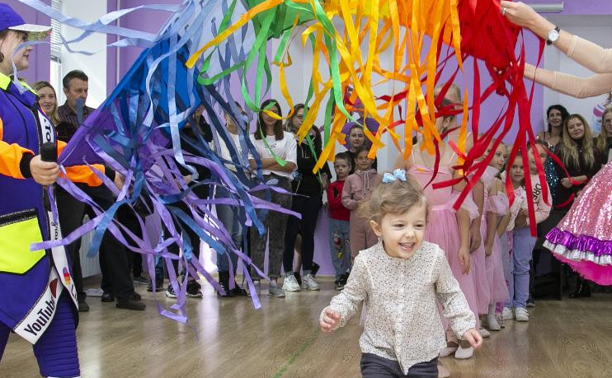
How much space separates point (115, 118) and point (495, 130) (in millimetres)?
1078

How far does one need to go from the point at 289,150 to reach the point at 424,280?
458 centimetres

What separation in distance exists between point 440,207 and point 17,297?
2.04 m

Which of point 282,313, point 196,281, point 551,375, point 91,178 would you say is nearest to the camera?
point 91,178

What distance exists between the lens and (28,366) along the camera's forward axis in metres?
3.92

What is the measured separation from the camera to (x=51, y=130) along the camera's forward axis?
2765 mm

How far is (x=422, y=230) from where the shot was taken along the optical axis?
226 centimetres

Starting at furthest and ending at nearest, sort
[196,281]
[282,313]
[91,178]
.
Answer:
[196,281] → [282,313] → [91,178]

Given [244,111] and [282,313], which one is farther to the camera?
[282,313]

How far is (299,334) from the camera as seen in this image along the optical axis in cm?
480

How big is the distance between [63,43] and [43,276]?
0.66 m

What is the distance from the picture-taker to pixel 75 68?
8.40 metres

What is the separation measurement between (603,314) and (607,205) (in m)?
3.60

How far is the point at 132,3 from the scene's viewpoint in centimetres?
866

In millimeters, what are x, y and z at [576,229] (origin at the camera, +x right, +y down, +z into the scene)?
(769, 115, 2489)

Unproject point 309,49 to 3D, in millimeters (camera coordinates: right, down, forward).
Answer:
(40, -1381, 8823)

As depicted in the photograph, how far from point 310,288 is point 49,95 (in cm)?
272

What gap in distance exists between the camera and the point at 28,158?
7.70ft

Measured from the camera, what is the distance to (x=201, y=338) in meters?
4.66

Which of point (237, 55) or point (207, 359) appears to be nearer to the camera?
point (237, 55)

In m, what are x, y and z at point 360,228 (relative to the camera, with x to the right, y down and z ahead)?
(0.41, 0.30, 6.63)

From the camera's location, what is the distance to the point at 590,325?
521cm

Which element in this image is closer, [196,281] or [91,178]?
[91,178]
